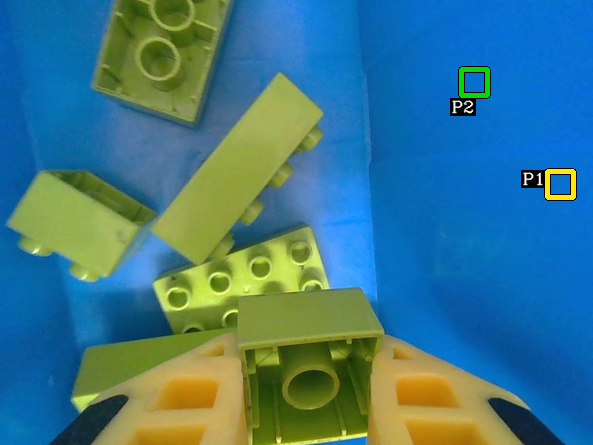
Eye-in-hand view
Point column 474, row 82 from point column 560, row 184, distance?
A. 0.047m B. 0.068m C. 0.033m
C

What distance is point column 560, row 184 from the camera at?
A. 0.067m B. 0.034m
A

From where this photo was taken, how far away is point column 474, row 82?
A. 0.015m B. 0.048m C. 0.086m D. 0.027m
C

